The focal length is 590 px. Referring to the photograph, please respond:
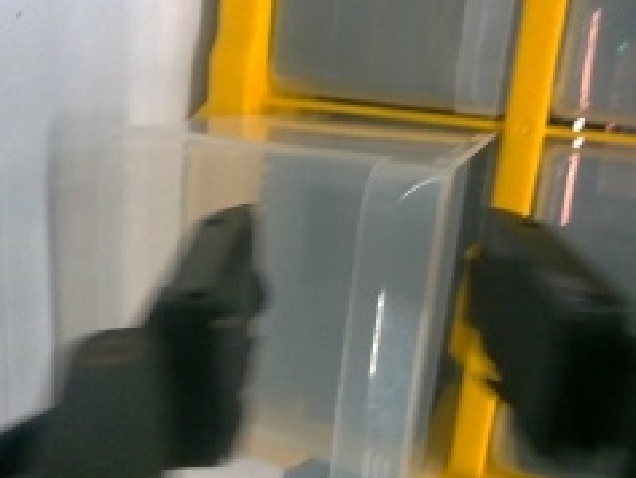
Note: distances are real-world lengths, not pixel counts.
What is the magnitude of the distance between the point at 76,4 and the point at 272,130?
6.2cm

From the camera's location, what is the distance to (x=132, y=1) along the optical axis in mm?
168

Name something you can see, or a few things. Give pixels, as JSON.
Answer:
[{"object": "clear drawer", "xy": [331, 304]}]

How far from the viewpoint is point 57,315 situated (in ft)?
0.536

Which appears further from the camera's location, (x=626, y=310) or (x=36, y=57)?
(x=36, y=57)

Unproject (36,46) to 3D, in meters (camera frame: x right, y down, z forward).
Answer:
(-0.068, -0.047, 0.138)

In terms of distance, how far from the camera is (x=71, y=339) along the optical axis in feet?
0.557

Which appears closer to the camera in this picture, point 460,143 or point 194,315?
point 194,315

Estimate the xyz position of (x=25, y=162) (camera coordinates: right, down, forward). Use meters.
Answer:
(-0.072, -0.019, 0.142)

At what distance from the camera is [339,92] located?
0.651 feet

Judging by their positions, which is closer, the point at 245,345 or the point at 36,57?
the point at 245,345

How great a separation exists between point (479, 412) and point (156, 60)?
0.519 feet

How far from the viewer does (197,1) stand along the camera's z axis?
198 millimetres

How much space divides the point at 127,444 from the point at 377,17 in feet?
0.546

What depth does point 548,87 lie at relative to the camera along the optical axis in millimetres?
174

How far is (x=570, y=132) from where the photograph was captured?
0.582ft

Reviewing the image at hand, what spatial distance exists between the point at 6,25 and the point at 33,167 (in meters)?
0.034

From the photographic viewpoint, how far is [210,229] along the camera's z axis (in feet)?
0.320
